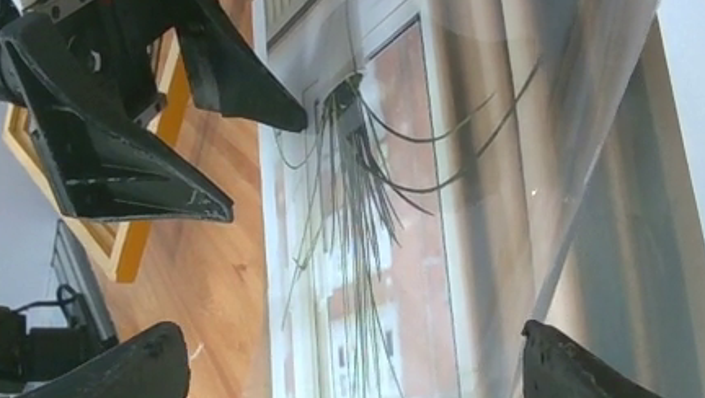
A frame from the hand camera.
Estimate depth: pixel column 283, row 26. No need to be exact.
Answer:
0.45 meters
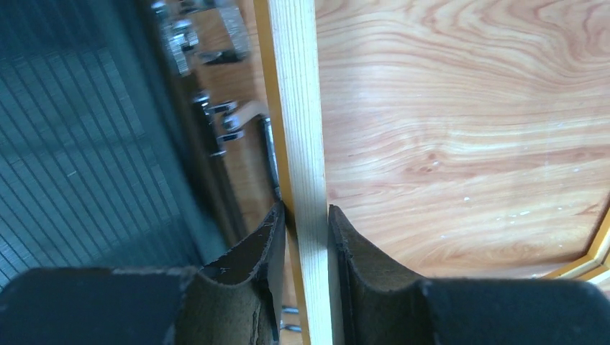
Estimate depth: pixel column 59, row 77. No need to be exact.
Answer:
0.10 meters
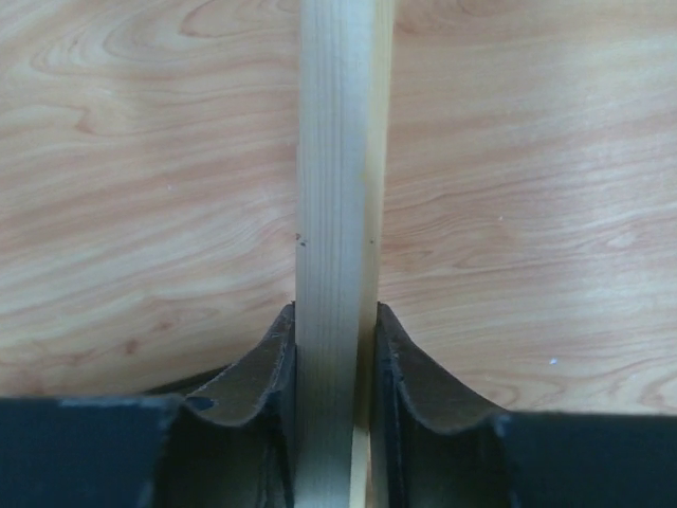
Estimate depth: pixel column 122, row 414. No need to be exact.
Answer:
0.03 meters
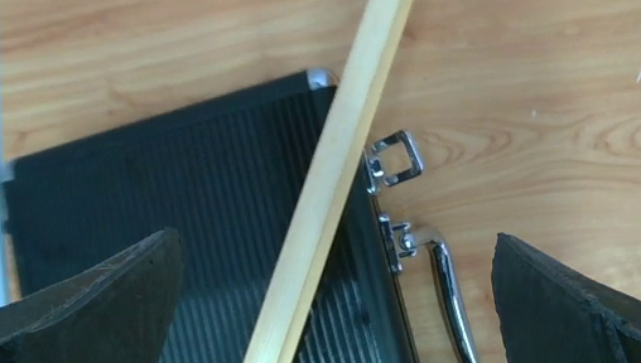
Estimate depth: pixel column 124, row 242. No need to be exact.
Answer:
0.30 meters
